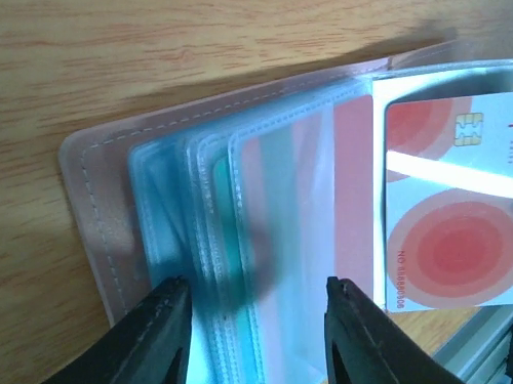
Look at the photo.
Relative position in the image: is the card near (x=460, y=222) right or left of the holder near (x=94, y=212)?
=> right
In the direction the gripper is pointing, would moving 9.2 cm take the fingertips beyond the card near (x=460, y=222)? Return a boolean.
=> true
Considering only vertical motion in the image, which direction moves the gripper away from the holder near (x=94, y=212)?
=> down
